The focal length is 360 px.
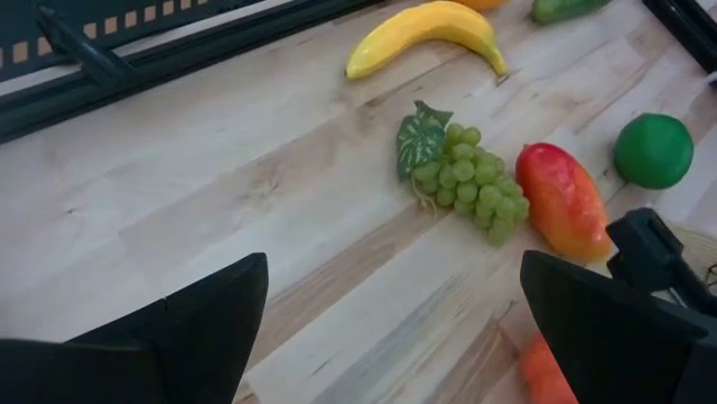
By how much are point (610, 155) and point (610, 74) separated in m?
0.131

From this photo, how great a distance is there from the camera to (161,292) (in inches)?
9.80

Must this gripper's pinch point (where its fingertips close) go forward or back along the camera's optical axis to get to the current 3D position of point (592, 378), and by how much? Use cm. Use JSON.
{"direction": "back", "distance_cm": 3.1}

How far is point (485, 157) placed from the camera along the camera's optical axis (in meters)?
0.309

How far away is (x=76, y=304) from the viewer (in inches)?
9.15

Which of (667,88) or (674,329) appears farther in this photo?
(667,88)

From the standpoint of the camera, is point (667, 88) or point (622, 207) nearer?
point (622, 207)

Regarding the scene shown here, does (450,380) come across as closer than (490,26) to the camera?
Yes

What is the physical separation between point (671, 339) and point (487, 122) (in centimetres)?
35.5

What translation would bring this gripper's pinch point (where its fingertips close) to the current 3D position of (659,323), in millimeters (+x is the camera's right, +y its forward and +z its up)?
(42, -47, -1)

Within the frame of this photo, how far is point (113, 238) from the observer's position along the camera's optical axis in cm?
25.1

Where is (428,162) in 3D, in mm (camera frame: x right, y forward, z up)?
(56, 306, 37)

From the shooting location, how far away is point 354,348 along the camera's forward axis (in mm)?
273

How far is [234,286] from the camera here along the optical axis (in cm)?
8.4

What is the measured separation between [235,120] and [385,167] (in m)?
0.136

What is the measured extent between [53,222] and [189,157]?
0.098m

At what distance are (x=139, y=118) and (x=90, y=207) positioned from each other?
0.254 ft

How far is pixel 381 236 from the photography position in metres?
0.309

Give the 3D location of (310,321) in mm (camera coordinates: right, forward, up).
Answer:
(-38, 270, -86)

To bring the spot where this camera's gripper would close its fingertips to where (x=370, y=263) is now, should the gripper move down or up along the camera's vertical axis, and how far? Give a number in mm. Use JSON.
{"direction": "down", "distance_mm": 28}

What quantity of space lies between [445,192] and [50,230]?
29.5 centimetres

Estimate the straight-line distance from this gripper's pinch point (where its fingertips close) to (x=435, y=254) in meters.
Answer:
0.217

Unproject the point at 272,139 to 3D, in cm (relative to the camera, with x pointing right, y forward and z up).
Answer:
(-7.6, 30.9, 5.7)

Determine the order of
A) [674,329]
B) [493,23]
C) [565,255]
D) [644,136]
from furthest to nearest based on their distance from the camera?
[493,23] → [644,136] → [565,255] → [674,329]

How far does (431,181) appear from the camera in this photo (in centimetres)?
31.7

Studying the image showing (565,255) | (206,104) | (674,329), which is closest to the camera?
(674,329)

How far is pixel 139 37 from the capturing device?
29.7 cm
